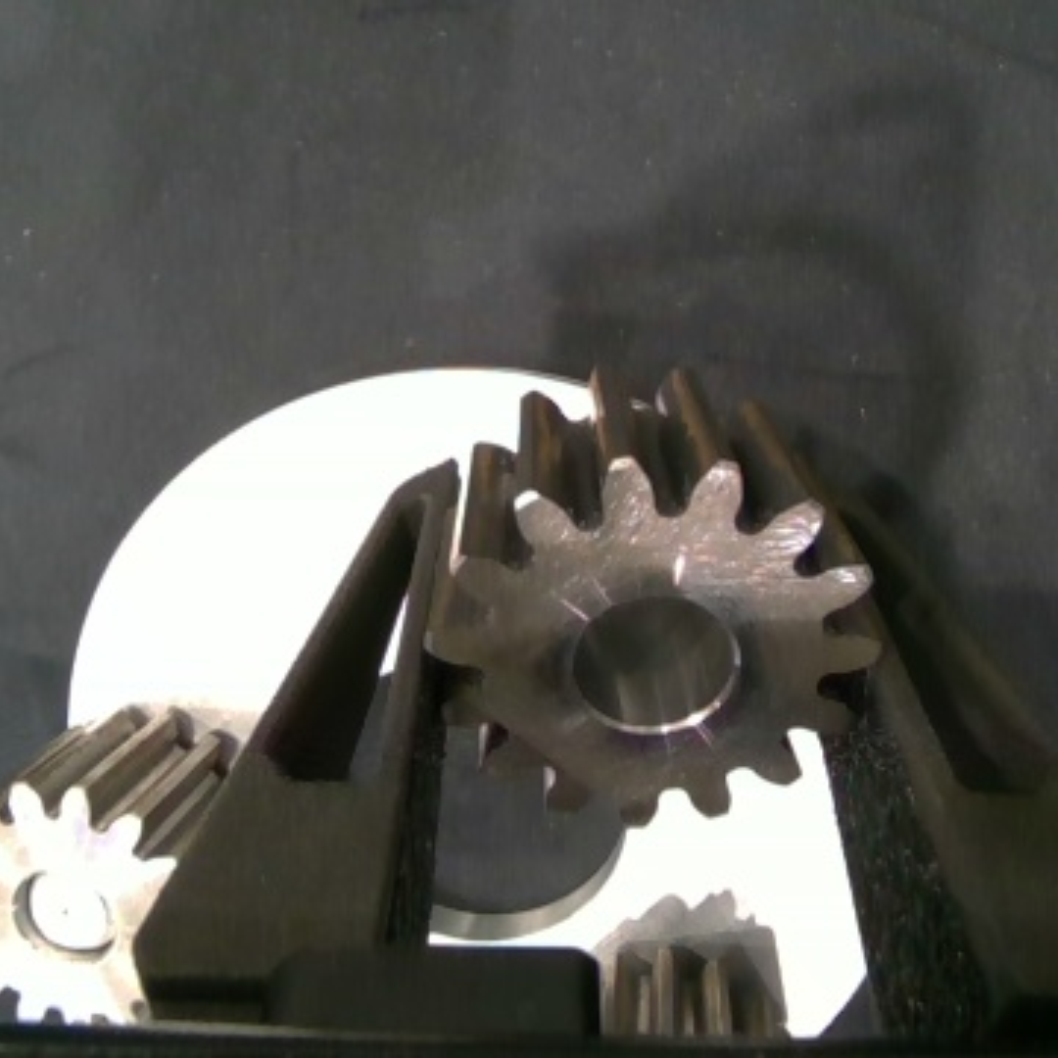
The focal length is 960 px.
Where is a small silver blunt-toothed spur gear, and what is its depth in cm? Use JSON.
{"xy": [642, 612], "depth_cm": 9.6}
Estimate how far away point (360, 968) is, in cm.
6.3
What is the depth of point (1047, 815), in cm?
7.5
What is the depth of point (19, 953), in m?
0.130
